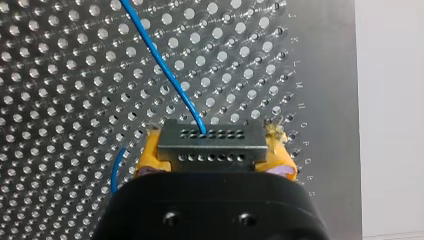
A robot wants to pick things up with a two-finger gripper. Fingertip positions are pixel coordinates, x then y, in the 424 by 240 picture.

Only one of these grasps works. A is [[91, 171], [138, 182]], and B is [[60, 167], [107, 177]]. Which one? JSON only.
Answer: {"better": "A", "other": "misses"}

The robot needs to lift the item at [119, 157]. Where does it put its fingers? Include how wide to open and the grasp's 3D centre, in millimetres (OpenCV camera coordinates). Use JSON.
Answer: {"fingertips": [[90, 164], [140, 178]], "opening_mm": 56, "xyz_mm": [-104, 52, 328]}

